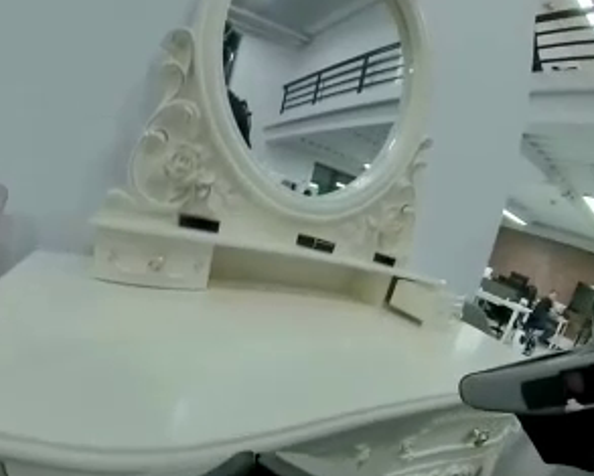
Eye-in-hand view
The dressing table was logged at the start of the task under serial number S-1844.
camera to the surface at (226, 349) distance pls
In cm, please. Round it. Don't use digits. twenty-nine centimetres
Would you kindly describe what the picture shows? The picture shows a cream vanity table with an ornate mirror, with part of a black device at the lower right and a person seated in a work area in the background.
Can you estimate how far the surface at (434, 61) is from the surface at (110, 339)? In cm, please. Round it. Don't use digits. ninety-one centimetres
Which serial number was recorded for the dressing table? S-1844
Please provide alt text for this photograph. A cream dressing table with an oval mirror and carved floral ornament stands against a pale wall in an office-like space.
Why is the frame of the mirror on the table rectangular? It is not rectangular; it is oval.
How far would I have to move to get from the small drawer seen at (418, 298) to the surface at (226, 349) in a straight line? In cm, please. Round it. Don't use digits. forty-five centimetres
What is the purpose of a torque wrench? A torque wrench is used to tighten a fastener to a specified torque.
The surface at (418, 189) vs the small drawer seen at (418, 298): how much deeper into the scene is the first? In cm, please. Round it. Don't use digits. sixteen centimetres
